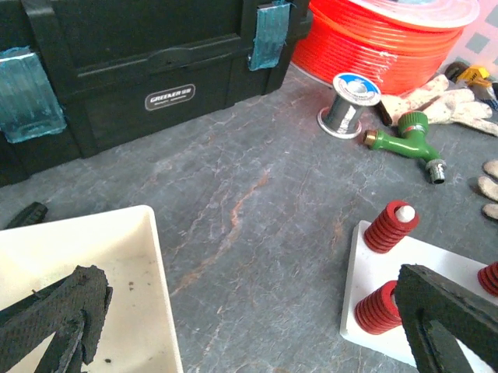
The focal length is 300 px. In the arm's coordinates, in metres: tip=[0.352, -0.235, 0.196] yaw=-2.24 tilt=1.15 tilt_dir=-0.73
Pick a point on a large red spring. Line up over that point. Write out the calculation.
Large red spring: pixel (394, 221)
Where the gripper would land: below the picture
Error right in the picture ≈ 0.143 m
Error up in the picture ≈ 0.119 m
Picture right, in the arm's axes = (cos(yaw), sin(yaw)) = (cos(-2.24), sin(-2.24)) = (-0.620, -0.784)
Picture up, in the arm's axes = (-sin(yaw), cos(yaw)) = (0.784, -0.620)
Move = error right · picture right + error up · picture up = 0.143 · (-0.620, -0.784) + 0.119 · (0.784, -0.620) = (0.005, -0.186) m
Target = tip + move = (0.352, -0.235) + (0.005, -0.186) = (0.357, -0.421) m
Length of the move = √(0.005² + (-0.186)²) = 0.186 m
Lined up already (within 0.02 m)? 0.186 ≥ 0.02, so no
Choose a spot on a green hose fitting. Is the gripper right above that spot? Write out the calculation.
Green hose fitting: pixel (414, 122)
Where the gripper would land: below the picture
Error right in the picture ≈ 0.248 m
Error up in the picture ≈ 0.316 m
Picture right, in the arm's axes = (cos(yaw), sin(yaw)) = (cos(-2.24), sin(-2.24)) = (-0.620, -0.784)
Picture up, in the arm's axes = (-sin(yaw), cos(yaw)) = (0.784, -0.620)
Move = error right · picture right + error up · picture up = 0.248 · (-0.620, -0.784) + 0.316 · (0.784, -0.620) = (0.094, -0.390) m
Target = tip + move = (0.352, -0.235) + (0.094, -0.390) = (0.446, -0.625) m
Length of the move = √(0.094² + (-0.390)²) = 0.401 m
Lined up (within 0.02 m)? 0.401 ≥ 0.02, so no
